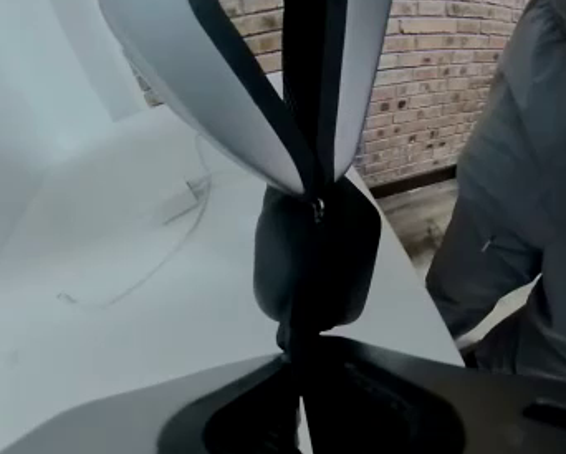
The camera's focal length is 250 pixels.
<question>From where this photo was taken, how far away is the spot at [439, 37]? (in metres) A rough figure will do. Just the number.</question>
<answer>0.62</answer>
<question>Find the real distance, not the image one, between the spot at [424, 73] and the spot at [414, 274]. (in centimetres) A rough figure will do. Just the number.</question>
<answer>87</answer>
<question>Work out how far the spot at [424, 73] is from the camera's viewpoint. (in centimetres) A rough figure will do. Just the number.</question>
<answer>72</answer>
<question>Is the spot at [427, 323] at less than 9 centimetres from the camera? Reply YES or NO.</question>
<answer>NO</answer>
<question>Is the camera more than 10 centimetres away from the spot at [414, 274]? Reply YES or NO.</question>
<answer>YES</answer>
